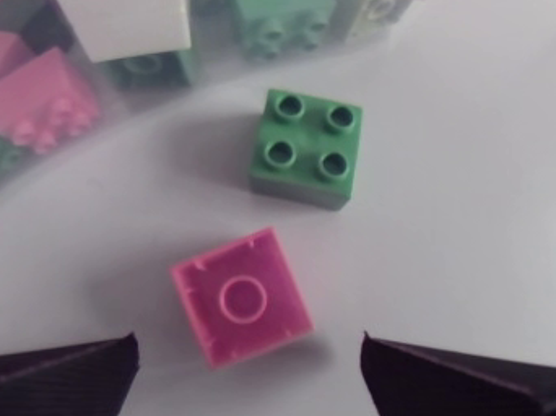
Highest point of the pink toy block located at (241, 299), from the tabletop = 2 centimetres
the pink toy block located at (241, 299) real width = 3 centimetres
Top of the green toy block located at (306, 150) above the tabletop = 2 centimetres
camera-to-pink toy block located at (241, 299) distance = 10 centimetres
